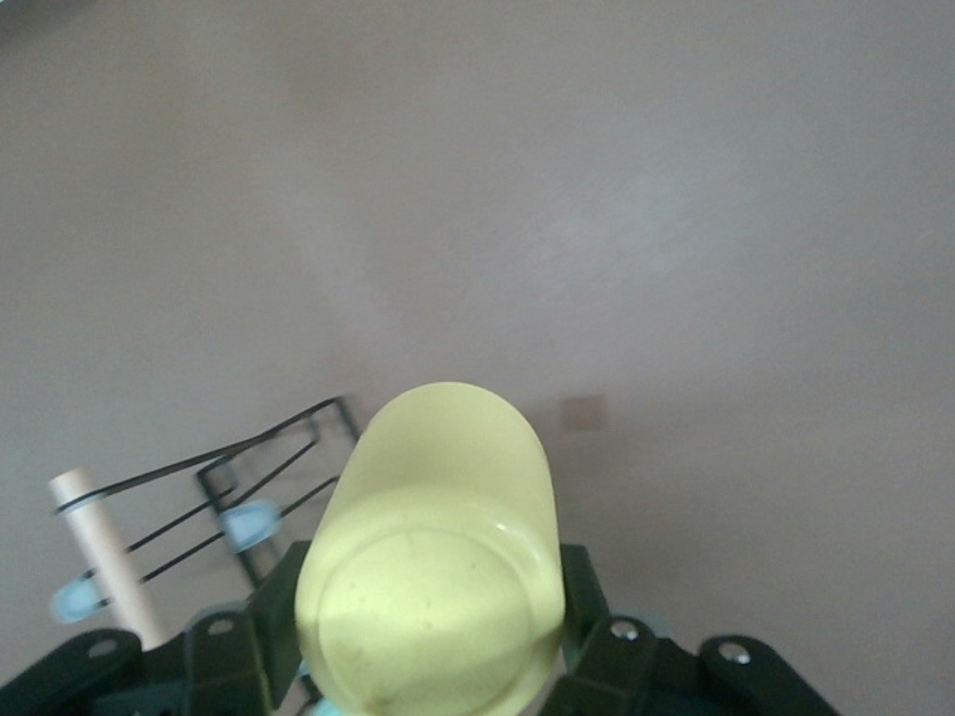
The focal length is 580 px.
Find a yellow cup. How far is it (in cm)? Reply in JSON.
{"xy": [429, 597], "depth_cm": 11.4}
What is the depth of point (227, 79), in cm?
42.4
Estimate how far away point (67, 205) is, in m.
0.454
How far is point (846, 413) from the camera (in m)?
0.365
